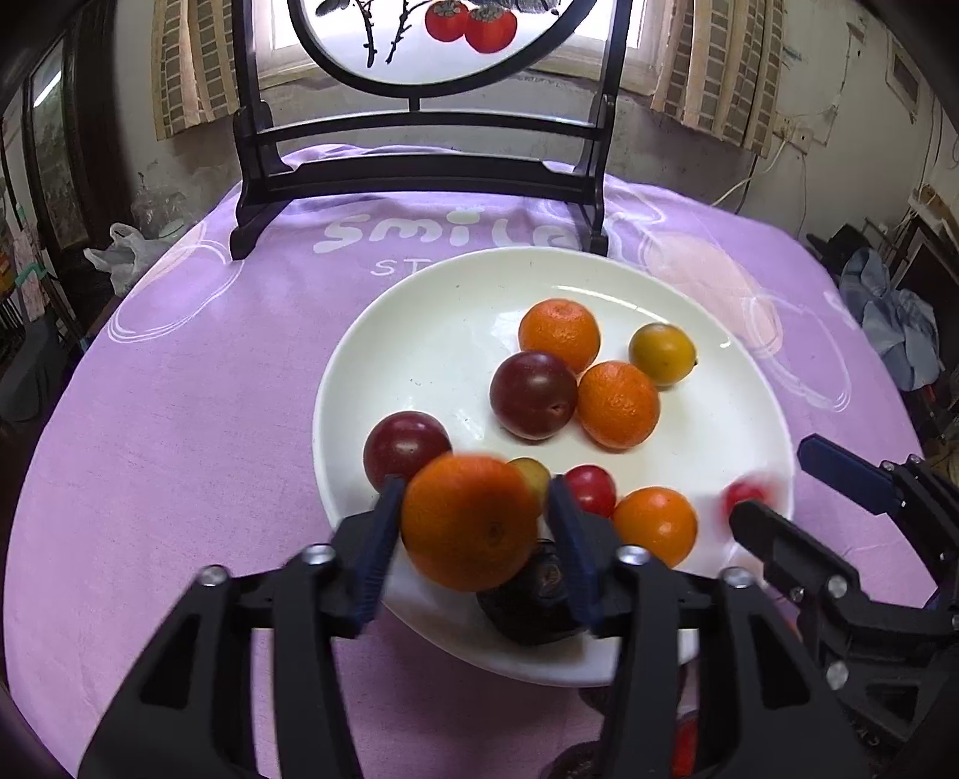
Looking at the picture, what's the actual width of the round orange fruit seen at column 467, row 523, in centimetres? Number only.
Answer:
3.8
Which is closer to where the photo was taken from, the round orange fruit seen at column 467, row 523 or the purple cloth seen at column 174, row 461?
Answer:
round orange fruit
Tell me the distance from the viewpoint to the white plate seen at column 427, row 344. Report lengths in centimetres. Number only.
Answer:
21.4
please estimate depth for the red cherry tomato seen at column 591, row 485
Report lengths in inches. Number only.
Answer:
5.5
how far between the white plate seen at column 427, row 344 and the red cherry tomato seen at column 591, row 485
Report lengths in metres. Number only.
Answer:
0.124
